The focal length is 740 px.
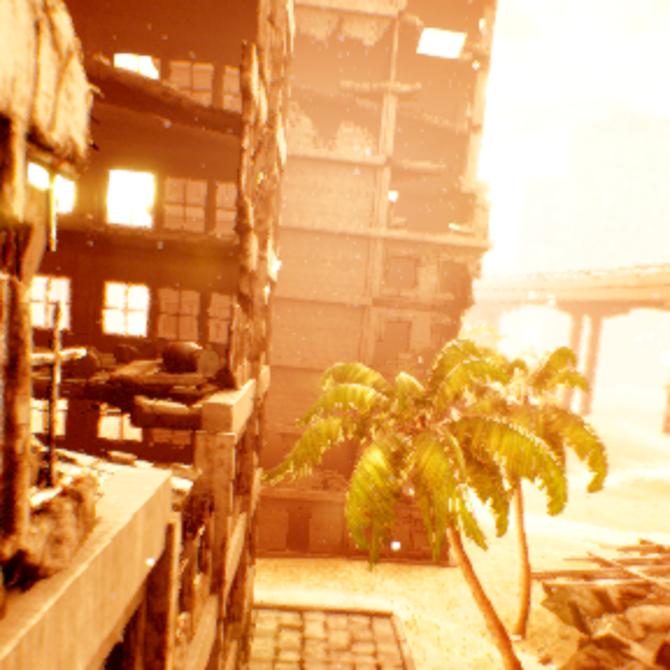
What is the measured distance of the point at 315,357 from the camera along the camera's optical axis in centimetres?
3501

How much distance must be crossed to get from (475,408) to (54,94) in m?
24.8

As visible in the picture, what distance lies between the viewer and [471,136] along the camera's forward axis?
39701mm

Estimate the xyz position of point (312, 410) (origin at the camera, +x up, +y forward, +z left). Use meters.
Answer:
(-2.12, 19.82, 0.55)

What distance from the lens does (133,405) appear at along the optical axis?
12205 mm

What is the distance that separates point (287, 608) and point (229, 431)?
57.2 feet

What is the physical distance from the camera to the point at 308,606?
27.0m

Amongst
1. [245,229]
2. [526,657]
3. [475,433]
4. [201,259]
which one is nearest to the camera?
[245,229]

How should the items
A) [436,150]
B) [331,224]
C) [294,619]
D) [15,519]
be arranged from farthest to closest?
1. [436,150]
2. [331,224]
3. [294,619]
4. [15,519]

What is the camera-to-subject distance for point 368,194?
115ft

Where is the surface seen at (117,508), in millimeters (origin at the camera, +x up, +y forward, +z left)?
(-1267, 5294, 1545)

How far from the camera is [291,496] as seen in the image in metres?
34.7

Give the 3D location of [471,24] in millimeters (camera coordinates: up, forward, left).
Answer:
(16285, 42200, -7451)

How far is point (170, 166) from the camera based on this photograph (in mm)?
21321

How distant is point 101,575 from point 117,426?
56790mm

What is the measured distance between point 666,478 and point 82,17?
6901cm

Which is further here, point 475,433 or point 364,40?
point 364,40

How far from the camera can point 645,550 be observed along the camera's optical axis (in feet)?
136

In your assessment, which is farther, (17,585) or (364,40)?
(364,40)

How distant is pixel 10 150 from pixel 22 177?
0.13 m

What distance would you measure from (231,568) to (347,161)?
24.3 meters

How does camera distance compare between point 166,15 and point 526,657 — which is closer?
point 166,15

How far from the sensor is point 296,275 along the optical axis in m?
34.9
